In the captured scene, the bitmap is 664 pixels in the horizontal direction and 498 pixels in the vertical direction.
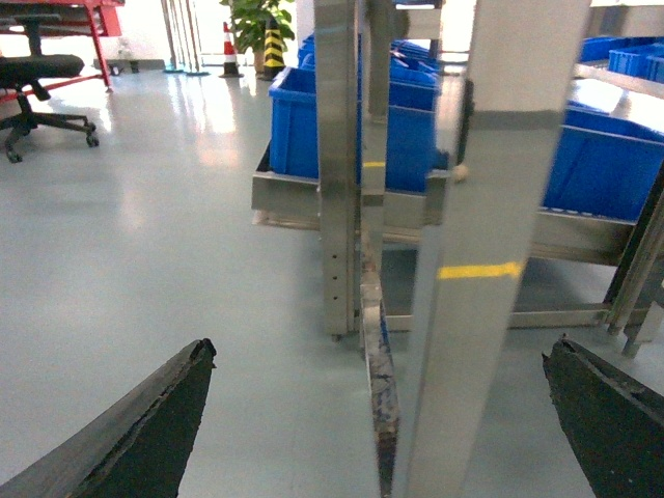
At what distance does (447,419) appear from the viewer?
0.757ft

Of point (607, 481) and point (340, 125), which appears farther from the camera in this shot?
point (340, 125)

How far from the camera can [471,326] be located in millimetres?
191

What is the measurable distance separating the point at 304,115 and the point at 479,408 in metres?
0.655

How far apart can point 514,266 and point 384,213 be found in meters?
0.671

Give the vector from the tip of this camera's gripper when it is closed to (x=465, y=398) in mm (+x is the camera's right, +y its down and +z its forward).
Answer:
(56, 49, 111)

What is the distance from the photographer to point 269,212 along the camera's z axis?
837 millimetres

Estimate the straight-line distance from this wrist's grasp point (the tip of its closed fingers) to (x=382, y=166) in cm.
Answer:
59.1

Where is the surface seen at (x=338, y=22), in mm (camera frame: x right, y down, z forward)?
(1, -350, 611)

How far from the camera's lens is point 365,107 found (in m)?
0.619

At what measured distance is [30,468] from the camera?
2.57 inches

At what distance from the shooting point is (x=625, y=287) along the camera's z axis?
87.0 cm

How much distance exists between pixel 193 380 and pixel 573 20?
0.526ft

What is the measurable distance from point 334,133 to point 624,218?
688 mm

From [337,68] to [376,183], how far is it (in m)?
0.185

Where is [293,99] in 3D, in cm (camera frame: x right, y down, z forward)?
(-8.0, -28.5, 74.1)

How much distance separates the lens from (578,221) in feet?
2.765

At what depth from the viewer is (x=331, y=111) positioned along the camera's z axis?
0.669 metres

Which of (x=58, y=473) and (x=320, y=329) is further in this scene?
(x=320, y=329)

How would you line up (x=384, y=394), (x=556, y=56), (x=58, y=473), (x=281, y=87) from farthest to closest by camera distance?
(x=281, y=87) > (x=384, y=394) > (x=556, y=56) > (x=58, y=473)

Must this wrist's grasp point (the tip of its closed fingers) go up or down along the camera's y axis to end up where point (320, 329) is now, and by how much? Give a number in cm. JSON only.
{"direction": "down", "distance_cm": 14.2}

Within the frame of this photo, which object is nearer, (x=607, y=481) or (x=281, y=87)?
(x=607, y=481)

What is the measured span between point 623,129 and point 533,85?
1.205 metres

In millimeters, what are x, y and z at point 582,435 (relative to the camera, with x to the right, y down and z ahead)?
(52, 37, 87)

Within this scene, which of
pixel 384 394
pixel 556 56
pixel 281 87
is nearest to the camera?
pixel 556 56

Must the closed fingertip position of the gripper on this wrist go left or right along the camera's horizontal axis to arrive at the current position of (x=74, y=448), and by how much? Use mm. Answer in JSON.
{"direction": "left", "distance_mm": 52}

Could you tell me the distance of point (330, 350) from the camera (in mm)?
906
